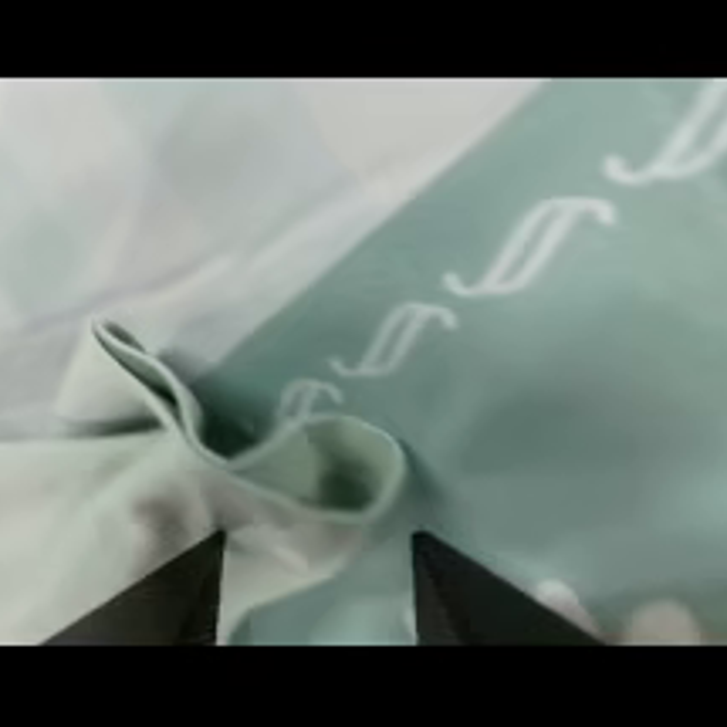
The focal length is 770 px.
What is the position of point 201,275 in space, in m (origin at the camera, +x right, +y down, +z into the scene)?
(-0.041, -0.022, 0.194)

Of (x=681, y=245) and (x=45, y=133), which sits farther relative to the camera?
(x=45, y=133)

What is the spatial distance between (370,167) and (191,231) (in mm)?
55

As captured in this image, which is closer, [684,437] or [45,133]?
[684,437]

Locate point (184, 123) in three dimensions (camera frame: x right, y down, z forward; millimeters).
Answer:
(-41, -55, 180)

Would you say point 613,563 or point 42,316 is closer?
point 613,563

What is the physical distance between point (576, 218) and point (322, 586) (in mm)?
121

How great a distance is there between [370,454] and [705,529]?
0.07m

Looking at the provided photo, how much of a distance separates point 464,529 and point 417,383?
0.128ft

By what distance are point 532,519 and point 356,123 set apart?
0.09m

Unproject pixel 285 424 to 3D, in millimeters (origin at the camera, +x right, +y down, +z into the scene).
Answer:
(-20, 16, 201)

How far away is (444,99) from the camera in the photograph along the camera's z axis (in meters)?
0.15

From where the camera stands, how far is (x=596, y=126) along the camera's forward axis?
0.451 feet

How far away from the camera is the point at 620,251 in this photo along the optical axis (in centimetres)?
14.4

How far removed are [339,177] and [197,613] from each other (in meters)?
0.10

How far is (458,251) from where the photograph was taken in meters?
0.16

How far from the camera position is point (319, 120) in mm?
160

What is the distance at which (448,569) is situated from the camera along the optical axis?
6.60 inches

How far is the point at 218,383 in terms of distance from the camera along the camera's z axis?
20.8 centimetres

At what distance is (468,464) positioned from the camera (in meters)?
0.18

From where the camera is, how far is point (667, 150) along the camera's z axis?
134mm
